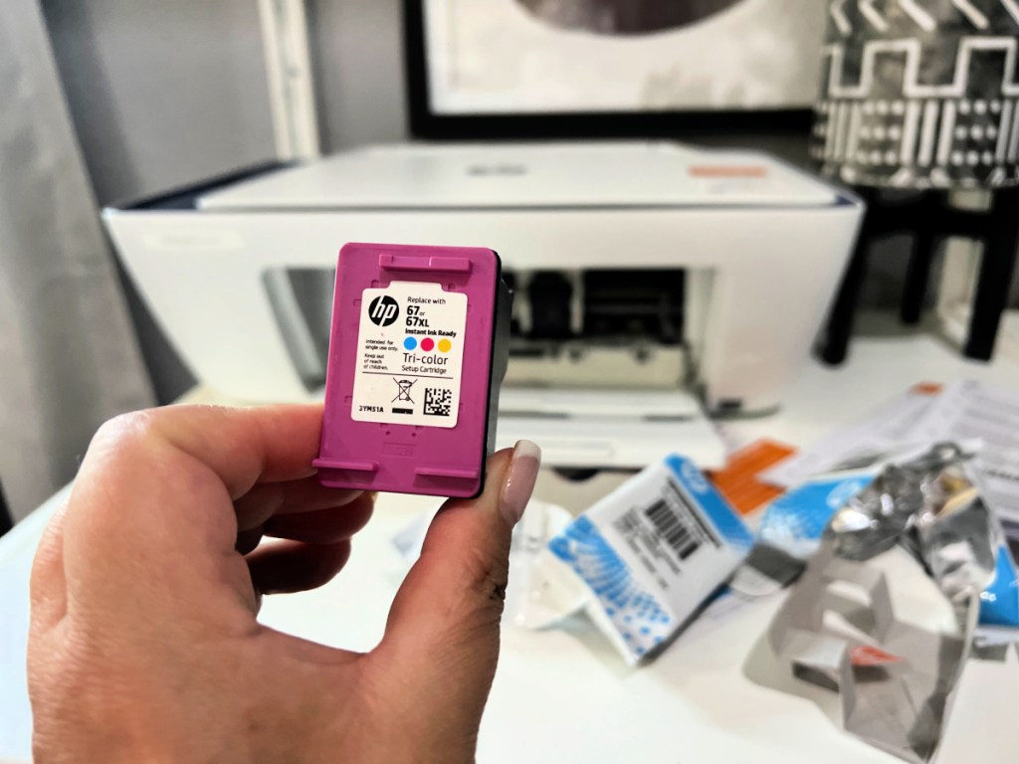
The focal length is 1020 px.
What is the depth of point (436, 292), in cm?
35.1
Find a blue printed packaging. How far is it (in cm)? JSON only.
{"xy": [654, 553], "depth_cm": 45.3}
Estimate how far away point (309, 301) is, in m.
0.613
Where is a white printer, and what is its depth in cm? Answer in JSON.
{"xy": [573, 265], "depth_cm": 54.4}
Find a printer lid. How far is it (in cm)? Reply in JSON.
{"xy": [524, 177], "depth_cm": 58.8}
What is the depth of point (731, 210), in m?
0.527
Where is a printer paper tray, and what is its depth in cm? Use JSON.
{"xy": [614, 440], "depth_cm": 56.4}
